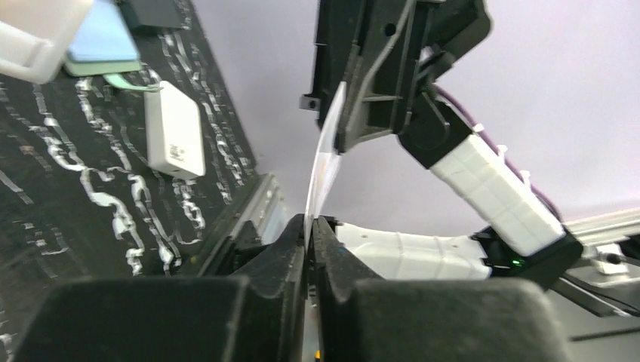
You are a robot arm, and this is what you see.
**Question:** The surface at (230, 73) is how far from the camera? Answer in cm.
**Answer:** 61.7 centimetres

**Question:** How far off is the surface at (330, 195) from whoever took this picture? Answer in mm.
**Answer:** 713 millimetres

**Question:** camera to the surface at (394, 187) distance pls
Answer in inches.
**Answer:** 27.3 inches

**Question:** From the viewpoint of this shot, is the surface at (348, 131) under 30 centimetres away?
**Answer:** yes

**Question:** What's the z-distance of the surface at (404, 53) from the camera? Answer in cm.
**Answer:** 20.7 centimetres

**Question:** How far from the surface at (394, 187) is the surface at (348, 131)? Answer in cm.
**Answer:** 55.9 centimetres

